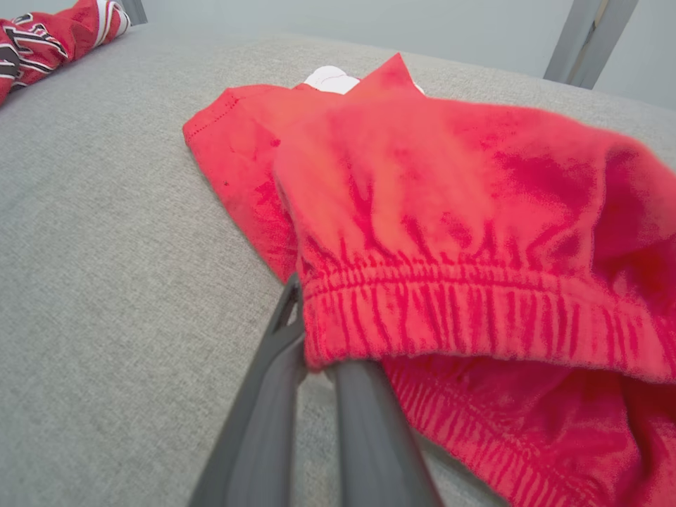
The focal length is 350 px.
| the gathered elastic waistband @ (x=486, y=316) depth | 82 millimetres |
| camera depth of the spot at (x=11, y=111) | 281 millimetres |
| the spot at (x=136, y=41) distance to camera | 393 millimetres |
